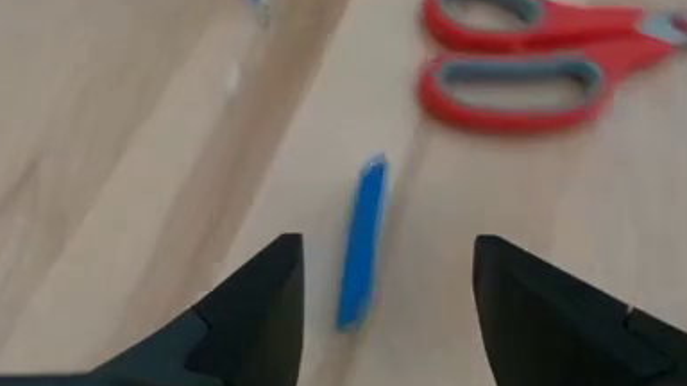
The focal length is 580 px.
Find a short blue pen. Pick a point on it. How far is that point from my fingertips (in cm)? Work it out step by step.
Where the fingertips would meet: pixel (386, 255), depth ≈ 10.9 cm
Short blue pen: pixel (362, 243), depth ≈ 17.3 cm
Ahead = object depth - fingertip depth = 17.3 - 10.9 = 6.4 cm
Right of the fingertips ≈ -0.1 cm
Down from the fingertips ≈ 0.7 cm
Distance = √(ahead² + right² + down²) = √(6.4² + (-0.1)² + 0.7²) = 6.4 cm
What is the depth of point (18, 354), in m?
0.157
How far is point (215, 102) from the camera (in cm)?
20.0
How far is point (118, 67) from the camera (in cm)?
20.5
